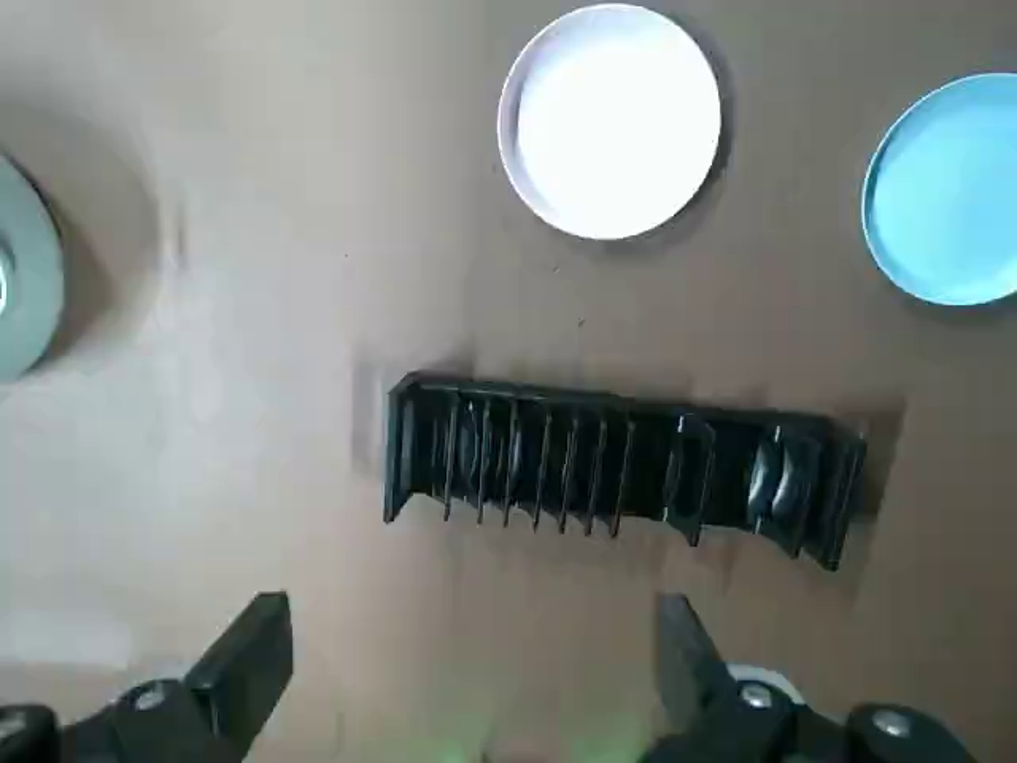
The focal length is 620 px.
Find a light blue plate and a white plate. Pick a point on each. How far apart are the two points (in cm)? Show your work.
Light blue plate: pixel (954, 191), depth ~ 52.5 cm
White plate: pixel (609, 121), depth ~ 52.8 cm
Gap across the image ~ 30.3 cm
Depth gap = 52.8 - 52.5 = 0.3 cm
Straight-line distance = sqrt(gap across the image**2 + depth gap**2) = sqrt(30.3**2 + 0.3**2) = 30.3 cm
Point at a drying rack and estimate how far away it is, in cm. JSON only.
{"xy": [620, 469], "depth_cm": 55.8}
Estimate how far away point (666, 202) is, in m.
0.535
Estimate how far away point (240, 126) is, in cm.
54.8
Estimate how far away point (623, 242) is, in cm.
55.3
